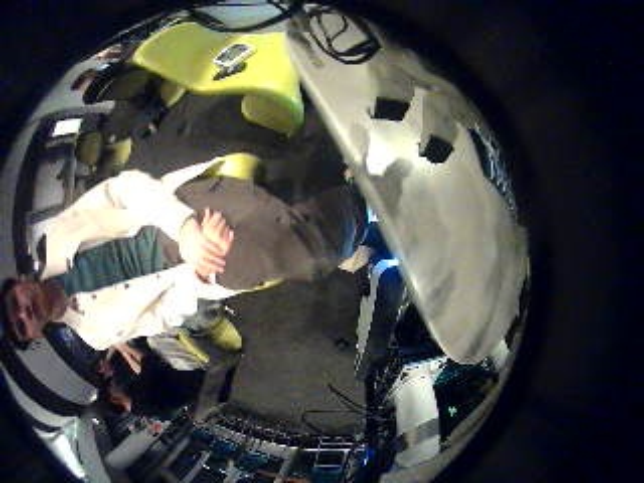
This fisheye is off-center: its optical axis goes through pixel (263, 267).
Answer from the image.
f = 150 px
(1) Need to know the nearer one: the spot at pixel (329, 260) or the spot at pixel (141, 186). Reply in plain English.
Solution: Comparing the spot at pixel (329, 260) with the spot at pixel (141, 186), the nearer to the camera is the spot at pixel (329, 260).
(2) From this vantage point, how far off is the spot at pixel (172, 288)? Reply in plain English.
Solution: By my estimate, the spot at pixel (172, 288) is 42.9 centimeters from the camera.
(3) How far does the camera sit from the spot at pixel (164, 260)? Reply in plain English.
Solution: The scene depth at the spot at pixel (164, 260) is 40.7 centimeters.
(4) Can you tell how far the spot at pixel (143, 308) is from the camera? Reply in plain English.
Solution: The estimated depth of the spot at pixel (143, 308) from the camera is 36.9 centimeters.
